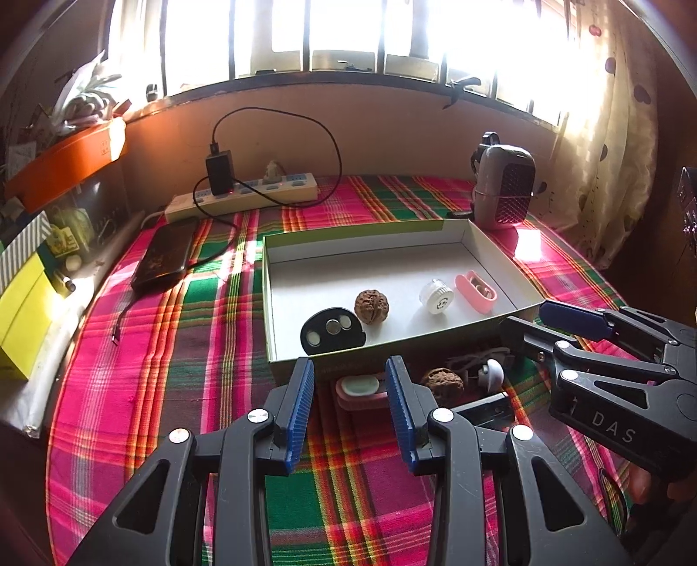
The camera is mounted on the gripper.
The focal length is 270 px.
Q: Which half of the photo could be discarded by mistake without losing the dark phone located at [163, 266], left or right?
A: right
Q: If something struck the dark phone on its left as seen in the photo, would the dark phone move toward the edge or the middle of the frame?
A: the middle
